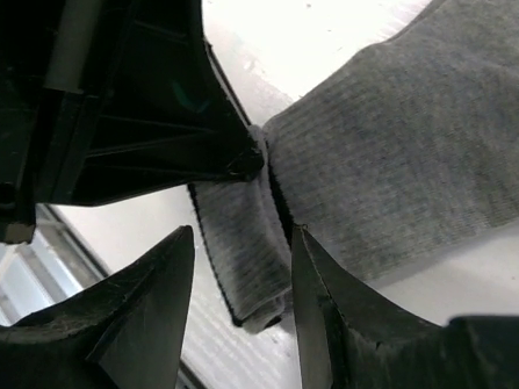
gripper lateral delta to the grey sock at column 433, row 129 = 0.067 m right
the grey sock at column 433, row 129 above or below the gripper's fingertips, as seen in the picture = above
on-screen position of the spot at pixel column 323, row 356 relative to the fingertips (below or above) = below
